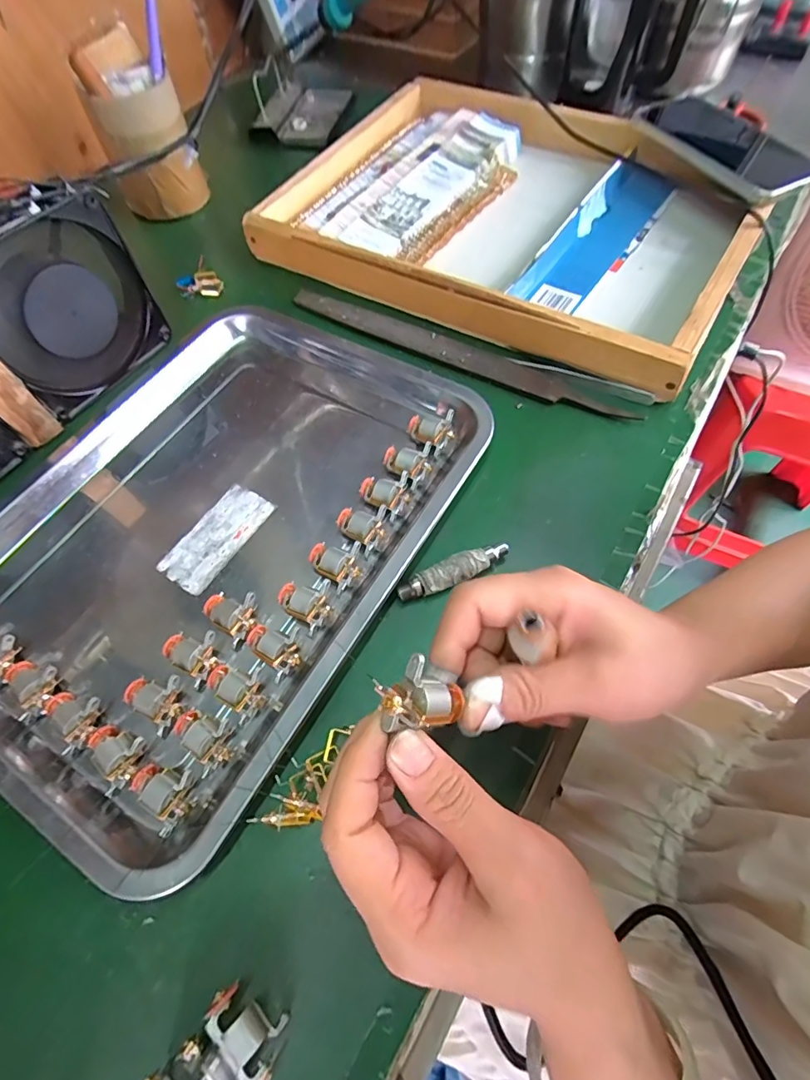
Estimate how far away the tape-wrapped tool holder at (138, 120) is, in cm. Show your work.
Edges: (99, 25), (184, 217)
Real size across the view ≈ 20.0 cm
Size in pixels = √((184 − 99)² + (217 − 25)²) = 210 px
Focal length ≈ 490 px
Depth = focal length × real size ÷ size in pixels = 490 × 20.0 ÷ 210 = 46.7 cm
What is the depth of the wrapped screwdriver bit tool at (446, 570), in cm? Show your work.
Edges: (398, 596), (509, 546)
Real size across the view ≈ 7.4 cm
Size in pixels = √((509 − 398)² + (596 − 546)²) = 122 px
Depth = focal length × real size ÷ size in pixels = 490 × 7.4 ÷ 122 = 29.7 cm
